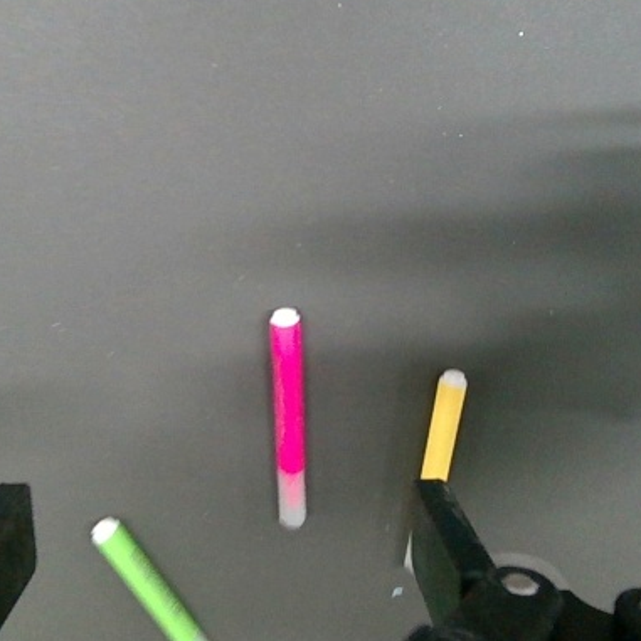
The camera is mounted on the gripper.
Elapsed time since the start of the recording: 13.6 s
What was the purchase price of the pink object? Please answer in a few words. Cannot be determined from the photo
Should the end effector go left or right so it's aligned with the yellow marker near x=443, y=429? Right
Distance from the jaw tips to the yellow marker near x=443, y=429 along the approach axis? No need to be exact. 20 centimetres
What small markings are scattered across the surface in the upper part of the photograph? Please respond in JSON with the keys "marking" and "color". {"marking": "small specks", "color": "white"}
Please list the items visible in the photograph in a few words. Three markers, black gripper parts, grey surface
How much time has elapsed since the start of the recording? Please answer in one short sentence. The elapsed time is 13.6 seconds.
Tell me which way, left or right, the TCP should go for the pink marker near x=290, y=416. Right
